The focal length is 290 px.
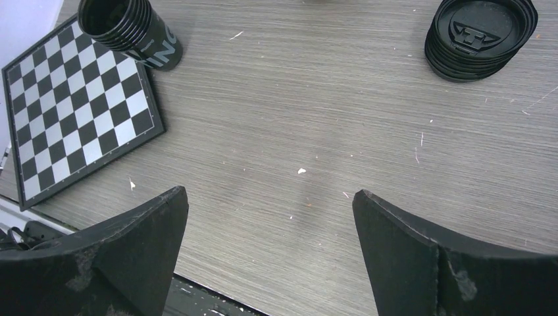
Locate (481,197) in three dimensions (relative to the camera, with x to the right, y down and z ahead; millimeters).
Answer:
(232, 41, 317)

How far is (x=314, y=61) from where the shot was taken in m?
0.402

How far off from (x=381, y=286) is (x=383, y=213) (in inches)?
1.14

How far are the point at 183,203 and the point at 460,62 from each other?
0.319 m

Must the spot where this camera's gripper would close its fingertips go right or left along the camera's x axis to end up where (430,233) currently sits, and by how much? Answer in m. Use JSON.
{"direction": "right", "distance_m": 0.051}

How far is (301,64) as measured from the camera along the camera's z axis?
1.336 feet

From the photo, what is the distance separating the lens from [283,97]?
407 mm

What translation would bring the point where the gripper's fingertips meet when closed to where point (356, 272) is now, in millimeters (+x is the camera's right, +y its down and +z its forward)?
(101, 116, 193)

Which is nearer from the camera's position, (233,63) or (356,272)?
(356,272)

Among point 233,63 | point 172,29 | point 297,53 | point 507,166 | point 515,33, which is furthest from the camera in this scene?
point 172,29

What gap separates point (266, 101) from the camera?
0.414 metres

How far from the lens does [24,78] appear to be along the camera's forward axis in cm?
55.2

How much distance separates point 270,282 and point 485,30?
15.05 inches

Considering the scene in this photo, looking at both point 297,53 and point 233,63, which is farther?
point 233,63

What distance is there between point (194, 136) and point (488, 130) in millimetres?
389

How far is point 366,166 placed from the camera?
1.177 feet

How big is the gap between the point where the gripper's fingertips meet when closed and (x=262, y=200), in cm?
24.5

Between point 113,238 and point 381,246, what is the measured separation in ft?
0.309

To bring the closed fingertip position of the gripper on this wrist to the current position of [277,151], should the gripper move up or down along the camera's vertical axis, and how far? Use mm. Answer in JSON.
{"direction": "up", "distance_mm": 33}

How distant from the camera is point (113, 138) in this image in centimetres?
46.0

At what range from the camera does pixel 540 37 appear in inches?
12.80

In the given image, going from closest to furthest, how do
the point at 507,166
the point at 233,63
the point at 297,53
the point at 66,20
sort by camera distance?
the point at 507,166
the point at 297,53
the point at 233,63
the point at 66,20

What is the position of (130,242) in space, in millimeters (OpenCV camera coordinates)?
(-47, 26, 91)

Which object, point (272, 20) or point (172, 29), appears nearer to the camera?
point (272, 20)

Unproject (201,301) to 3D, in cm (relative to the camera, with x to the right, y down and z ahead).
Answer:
(-10.2, 19.4, 39.3)

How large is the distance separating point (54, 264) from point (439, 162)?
1.202 feet

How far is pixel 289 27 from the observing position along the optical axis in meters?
0.423
